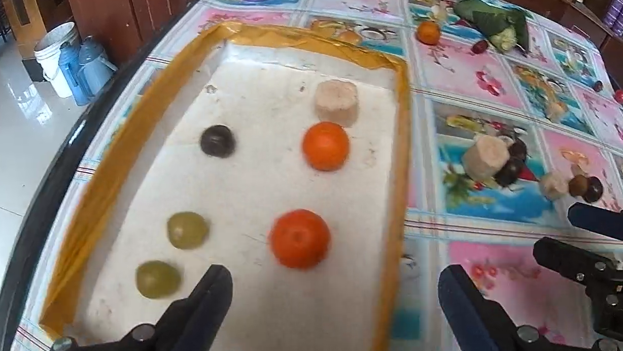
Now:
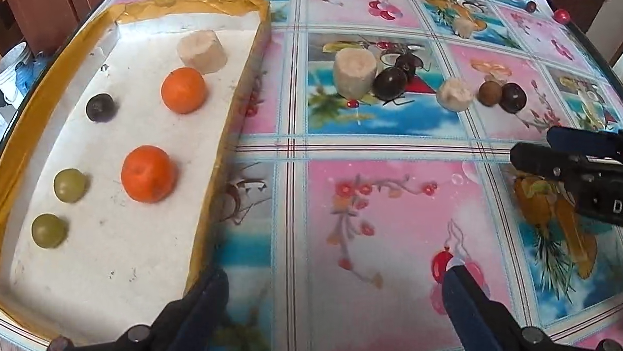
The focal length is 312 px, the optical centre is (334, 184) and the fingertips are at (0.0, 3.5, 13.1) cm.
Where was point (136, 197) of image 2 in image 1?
[284, 261]
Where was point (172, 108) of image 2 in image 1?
[312, 162]
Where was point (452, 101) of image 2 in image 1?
[553, 193]
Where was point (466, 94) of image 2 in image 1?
[564, 186]
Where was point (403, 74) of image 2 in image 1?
[521, 164]
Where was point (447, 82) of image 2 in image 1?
[550, 174]
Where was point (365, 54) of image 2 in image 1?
[497, 144]
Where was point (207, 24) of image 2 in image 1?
[333, 69]
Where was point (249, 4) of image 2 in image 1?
[383, 60]
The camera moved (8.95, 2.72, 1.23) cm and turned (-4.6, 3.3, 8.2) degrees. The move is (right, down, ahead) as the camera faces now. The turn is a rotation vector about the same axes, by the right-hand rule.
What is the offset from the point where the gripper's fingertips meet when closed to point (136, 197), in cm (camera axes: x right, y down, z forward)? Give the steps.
Match in image 1: (284, 261)
Lens distortion: too large to triangulate
Depth by eye: about 16.0 cm
Right of the camera: about -11.8 cm
Down from the camera: about 0.8 cm
From the fingertips = (right, down, depth) - fingertips = (-11.8, 0.8, 16.0) - (0.0, 3.5, 13.1) = (-11.8, -2.7, 2.9) cm
Between the fingers? no
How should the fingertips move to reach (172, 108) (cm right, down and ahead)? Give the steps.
Match in image 1: (312, 162)
Lens distortion: too large to triangulate
Depth by eye: about 20.2 cm
Right of the camera: about -11.8 cm
Down from the camera: about -5.5 cm
From the fingertips = (right, down, depth) - fingertips = (-11.8, -5.5, 20.2) - (0.0, 3.5, 13.1) = (-11.8, -9.0, 7.1) cm
Between the fingers? no
